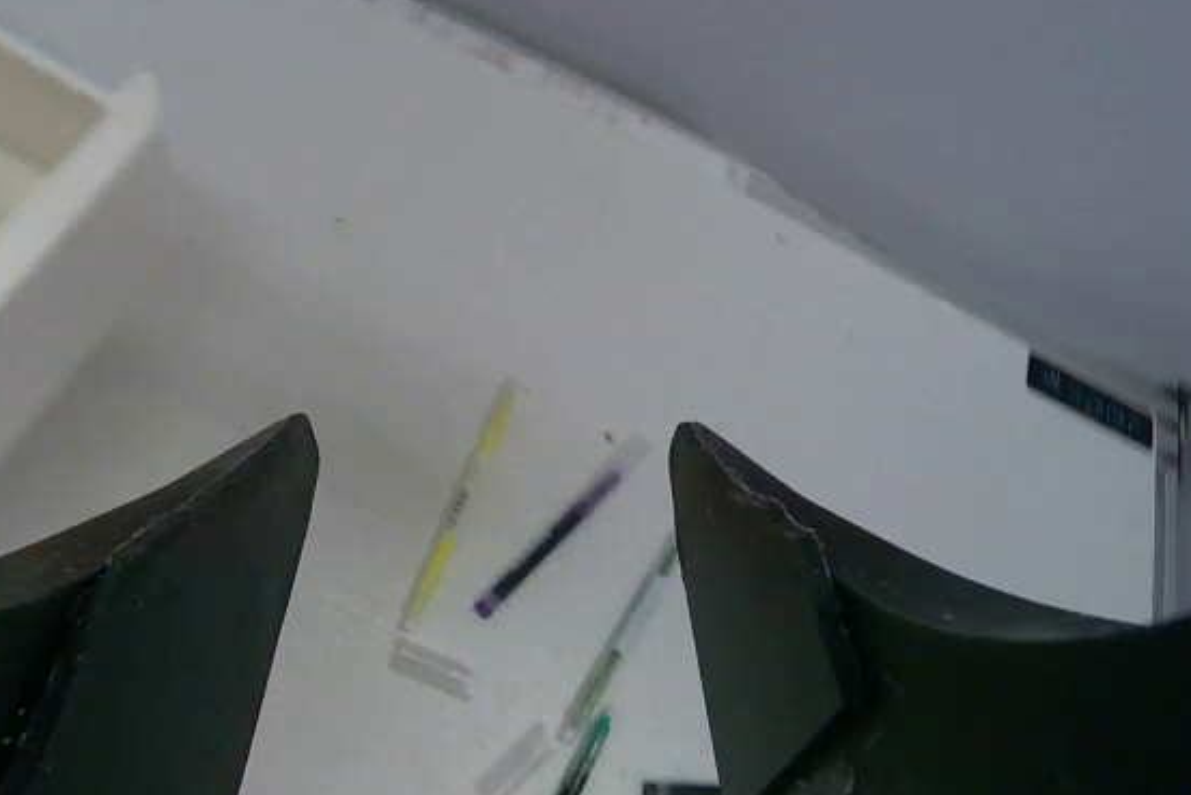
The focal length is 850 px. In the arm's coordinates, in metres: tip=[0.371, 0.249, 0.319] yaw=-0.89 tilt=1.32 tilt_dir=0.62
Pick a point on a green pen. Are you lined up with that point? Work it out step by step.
Green pen: at (580, 768)
Going straight down, the gripper lands at: (377, 630)
Error right in the image ≈ 0.107 m
Error up in the image ≈ -0.063 m
Image right, in the arm's axes = (cos(yaw), sin(yaw)) = (cos(-0.89), sin(-0.89)) = (0.629, -0.777)
Image up, in the arm's axes = (-sin(yaw), cos(yaw)) = (0.777, 0.629)
Move = error right × image right + error up × image up = 0.107 × (0.629, -0.777) + (-0.063) × (0.777, 0.629) = (0.018, -0.123) m
New position = tip + move = (0.371, 0.249) + (0.018, -0.123) = (0.389, 0.126) m
Length of the move = √(0.018² + (-0.123)²) = 0.124 m
Lined up (within 0.02 m)? 0.124 ≥ 0.02, so no
